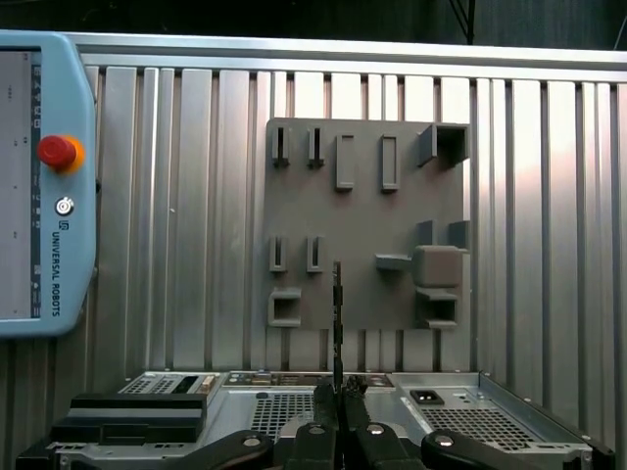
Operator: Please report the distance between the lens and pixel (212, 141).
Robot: 407 mm
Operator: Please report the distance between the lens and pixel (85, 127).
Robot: 369 mm
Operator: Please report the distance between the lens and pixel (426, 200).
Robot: 405 mm
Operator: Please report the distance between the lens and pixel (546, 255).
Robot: 413 mm
